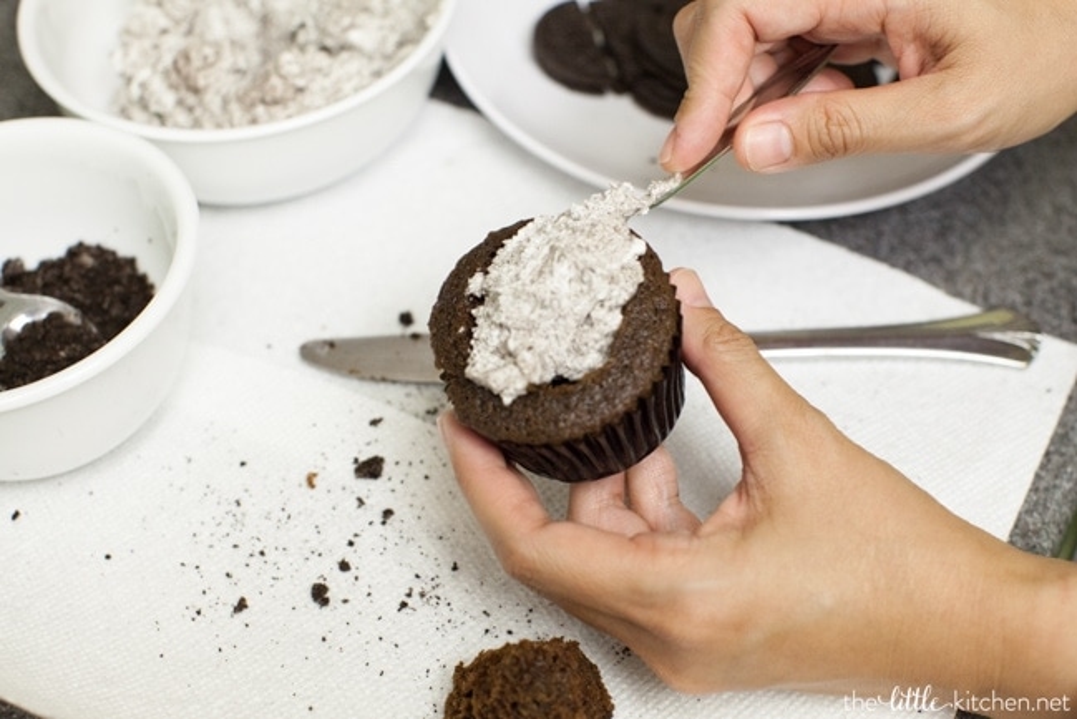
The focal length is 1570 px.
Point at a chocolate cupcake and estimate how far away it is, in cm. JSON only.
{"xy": [579, 364], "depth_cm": 41.6}
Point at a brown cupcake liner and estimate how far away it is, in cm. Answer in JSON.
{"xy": [611, 437], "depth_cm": 42.1}
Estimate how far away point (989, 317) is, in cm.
51.5
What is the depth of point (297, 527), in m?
0.48
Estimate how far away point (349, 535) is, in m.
0.48
